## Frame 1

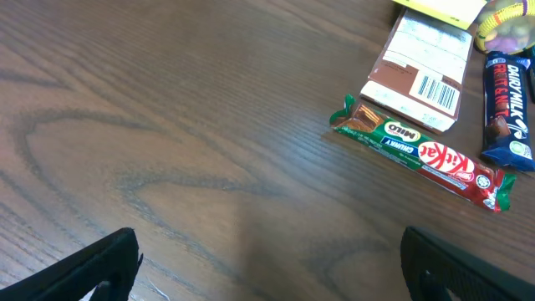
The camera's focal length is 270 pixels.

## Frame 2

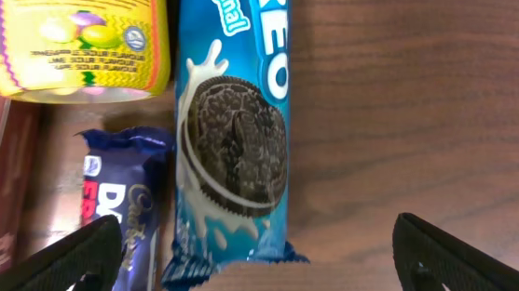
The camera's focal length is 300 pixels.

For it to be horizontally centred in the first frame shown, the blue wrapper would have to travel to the left.
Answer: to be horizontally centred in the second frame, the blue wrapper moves right.
